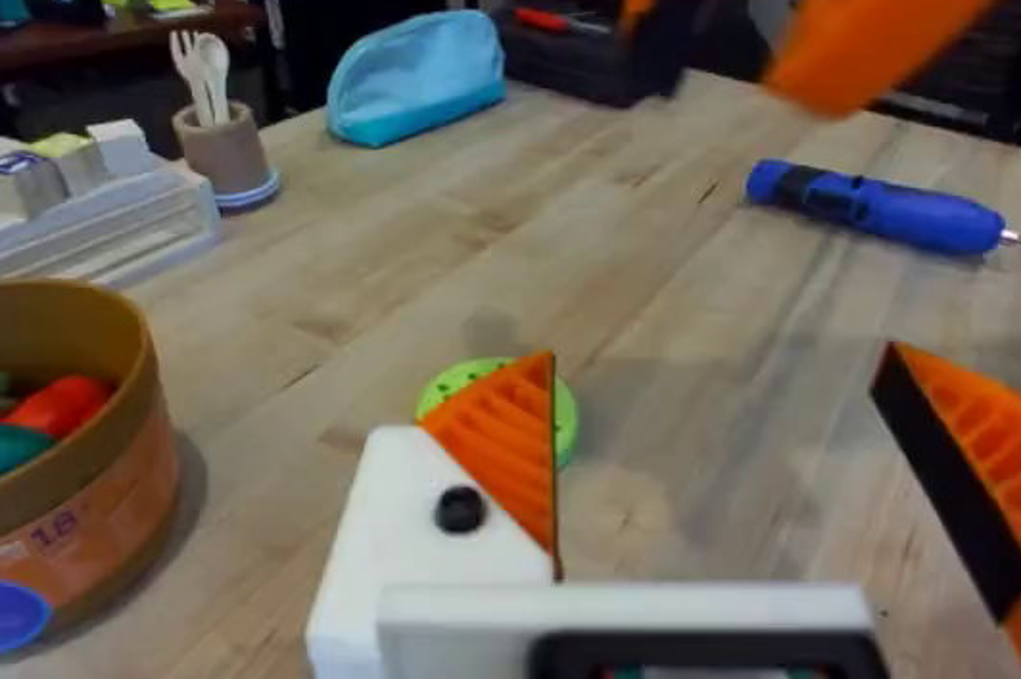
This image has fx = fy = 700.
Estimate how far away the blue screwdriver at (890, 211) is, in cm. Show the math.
Actual size ≈ 4.2 cm
Opposite edges: (885, 236), (896, 186)
Apparent size = √((896 - 885)² + (236 - 186)²) = 51 px
Depth = focal length · actual size / apparent size = 700 · 4.2 / 51 = 57.6 cm
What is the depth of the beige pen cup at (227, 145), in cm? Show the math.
Actual size ≈ 5.8 cm
Opposite edges: (185, 158), (258, 136)
Apparent size = √((258 - 185)² + (158 - 136)²) = 76 px
Depth = focal length · actual size / apparent size = 700 · 5.8 / 76 = 53.4 cm
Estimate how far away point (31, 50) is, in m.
1.159
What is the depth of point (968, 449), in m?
0.132
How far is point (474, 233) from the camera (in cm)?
56.5
